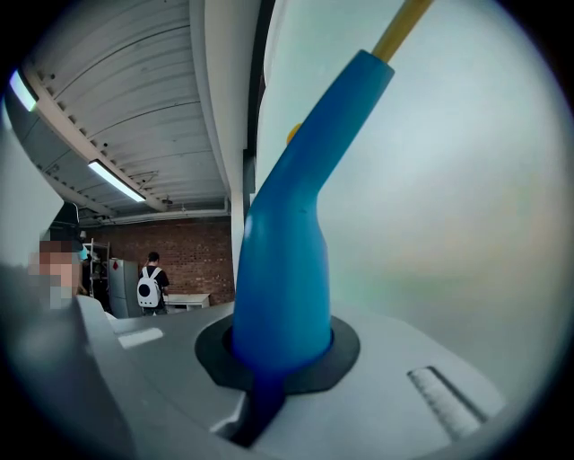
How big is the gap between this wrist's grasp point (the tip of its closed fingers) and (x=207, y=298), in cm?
315.9

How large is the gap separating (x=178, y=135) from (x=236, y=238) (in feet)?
5.132

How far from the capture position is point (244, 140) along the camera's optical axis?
3.837 feet

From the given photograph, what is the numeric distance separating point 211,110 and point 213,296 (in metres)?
3.198

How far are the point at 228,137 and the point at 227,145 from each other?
10.8 centimetres

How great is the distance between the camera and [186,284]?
2.462 m

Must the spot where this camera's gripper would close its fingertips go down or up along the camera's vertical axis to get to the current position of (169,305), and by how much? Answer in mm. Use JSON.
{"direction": "down", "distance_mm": 1508}

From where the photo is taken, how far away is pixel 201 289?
2519mm

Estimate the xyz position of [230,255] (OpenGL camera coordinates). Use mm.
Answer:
(-1231, -678, -2863)

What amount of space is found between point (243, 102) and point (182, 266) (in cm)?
321.6

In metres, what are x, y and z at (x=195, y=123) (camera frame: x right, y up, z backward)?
(-0.960, 1.089, -1.074)

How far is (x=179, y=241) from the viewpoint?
2.634m

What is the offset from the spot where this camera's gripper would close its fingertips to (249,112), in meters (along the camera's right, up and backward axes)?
(-0.271, 0.944, -0.760)

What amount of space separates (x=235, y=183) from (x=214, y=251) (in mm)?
1710

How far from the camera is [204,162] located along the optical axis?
5.564 ft

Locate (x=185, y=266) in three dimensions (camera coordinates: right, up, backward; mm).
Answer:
(-2229, -917, -2545)

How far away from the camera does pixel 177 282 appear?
7.890 ft

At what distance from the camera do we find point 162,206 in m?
2.564

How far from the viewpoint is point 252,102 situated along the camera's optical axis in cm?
78.0

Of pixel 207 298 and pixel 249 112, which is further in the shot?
pixel 207 298

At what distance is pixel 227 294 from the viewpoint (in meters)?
2.640

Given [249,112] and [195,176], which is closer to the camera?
[249,112]

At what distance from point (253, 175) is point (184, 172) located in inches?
58.92
